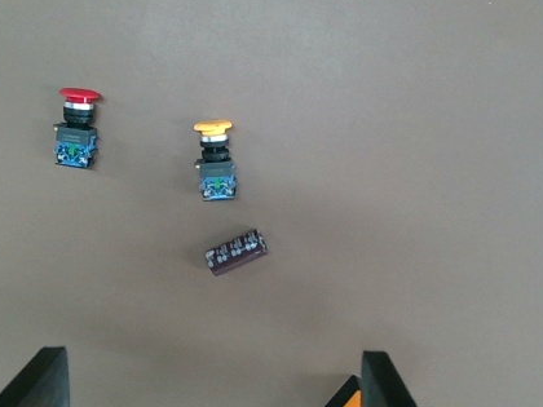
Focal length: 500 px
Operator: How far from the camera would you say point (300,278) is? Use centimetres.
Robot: 56.4 cm.
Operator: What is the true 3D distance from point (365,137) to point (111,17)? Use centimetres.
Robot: 29.0 cm.
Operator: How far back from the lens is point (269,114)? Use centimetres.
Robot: 52.2 cm.
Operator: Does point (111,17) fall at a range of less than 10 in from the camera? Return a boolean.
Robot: False
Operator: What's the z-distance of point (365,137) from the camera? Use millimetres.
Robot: 531 mm.
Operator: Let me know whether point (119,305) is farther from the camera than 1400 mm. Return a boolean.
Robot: False
